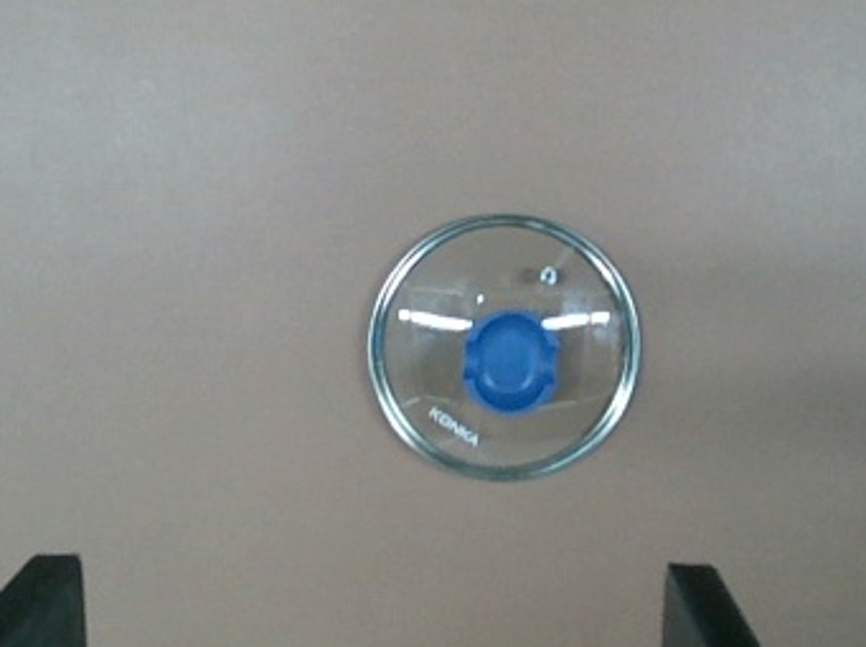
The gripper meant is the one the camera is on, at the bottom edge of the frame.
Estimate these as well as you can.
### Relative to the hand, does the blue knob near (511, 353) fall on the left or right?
Right

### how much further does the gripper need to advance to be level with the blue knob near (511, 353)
Approx. 406 millimetres

